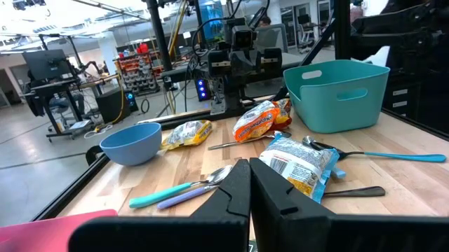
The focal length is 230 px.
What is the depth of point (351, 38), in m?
0.698
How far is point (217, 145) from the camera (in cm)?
55.7
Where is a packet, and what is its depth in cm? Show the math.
Pixel: (191, 133)
Edge pixels: (165, 138), (211, 129)
Span in the image = sqrt((211 - 165)^2 + (138 - 129)^2) = 47 px
Physical span ≈ 12.4 cm
Distance from the camera = focal length * physical span / span in the image = 230 * 12.4 / 47 = 60.7 cm
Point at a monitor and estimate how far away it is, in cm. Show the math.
Pixel: (45, 61)
Edge pixels: (45, 50), (48, 78)
Span in the image = sqrt((48 - 45)^2 + (78 - 50)^2) = 28 px
Physical span ≈ 37.6 cm
Distance from the camera = focal length * physical span / span in the image = 230 * 37.6 / 28 = 308.9 cm
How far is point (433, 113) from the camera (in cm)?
71.9
